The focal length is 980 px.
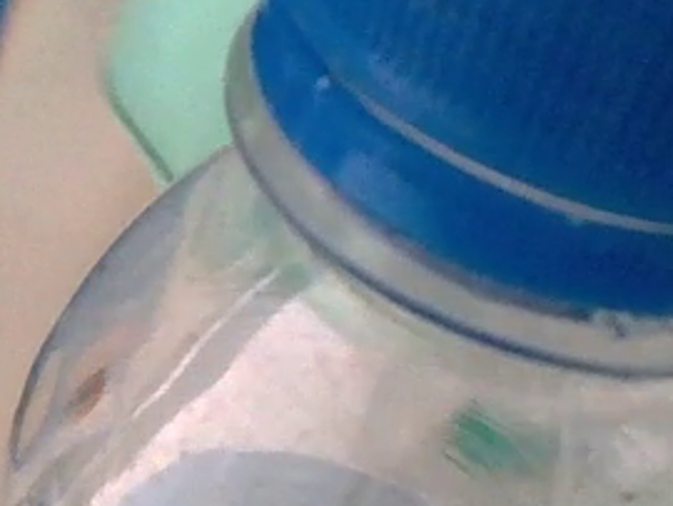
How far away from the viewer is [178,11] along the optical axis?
0.48 metres

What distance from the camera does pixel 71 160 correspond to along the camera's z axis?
0.65 meters

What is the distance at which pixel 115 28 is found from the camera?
533 mm

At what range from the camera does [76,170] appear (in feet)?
2.15

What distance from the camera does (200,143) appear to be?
45.5cm

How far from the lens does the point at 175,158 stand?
474 millimetres

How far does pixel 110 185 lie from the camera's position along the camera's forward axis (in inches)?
26.54

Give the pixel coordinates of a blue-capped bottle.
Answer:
(549, 270)
